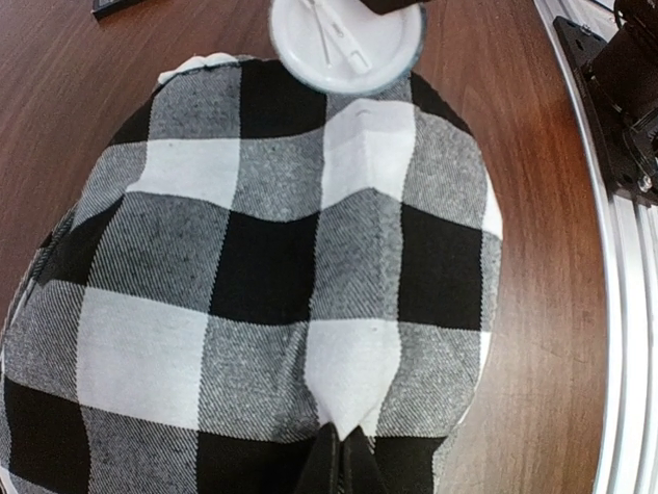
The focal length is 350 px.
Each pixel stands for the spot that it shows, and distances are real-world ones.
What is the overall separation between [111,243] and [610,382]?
24.9 cm

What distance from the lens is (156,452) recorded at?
8.2 centimetres

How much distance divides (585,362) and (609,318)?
0.111 feet

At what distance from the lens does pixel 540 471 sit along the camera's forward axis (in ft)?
0.426

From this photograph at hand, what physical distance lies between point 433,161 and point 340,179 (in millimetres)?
33

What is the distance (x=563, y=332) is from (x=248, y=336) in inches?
6.28

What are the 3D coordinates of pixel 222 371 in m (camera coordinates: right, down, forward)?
(-0.031, 0.036, 0.094)

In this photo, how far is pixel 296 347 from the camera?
0.098m

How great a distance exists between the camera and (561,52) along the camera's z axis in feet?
0.761

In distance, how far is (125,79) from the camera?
0.189 metres

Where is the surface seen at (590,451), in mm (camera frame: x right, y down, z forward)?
(145, 112, 133)

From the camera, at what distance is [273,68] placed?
5.33 inches

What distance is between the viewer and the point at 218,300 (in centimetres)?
10.4

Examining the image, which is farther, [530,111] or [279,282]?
[530,111]

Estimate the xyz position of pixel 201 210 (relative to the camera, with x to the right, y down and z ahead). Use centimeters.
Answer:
(-4.4, -1.3, 11.4)

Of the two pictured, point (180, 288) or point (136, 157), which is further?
point (136, 157)

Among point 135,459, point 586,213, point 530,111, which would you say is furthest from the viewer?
point 530,111

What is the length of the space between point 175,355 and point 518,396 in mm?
152

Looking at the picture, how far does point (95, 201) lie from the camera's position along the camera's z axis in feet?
0.373

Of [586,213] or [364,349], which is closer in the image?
[364,349]

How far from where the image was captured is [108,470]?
0.256ft

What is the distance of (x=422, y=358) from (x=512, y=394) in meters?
0.081

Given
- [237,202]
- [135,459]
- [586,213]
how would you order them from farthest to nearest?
1. [586,213]
2. [237,202]
3. [135,459]
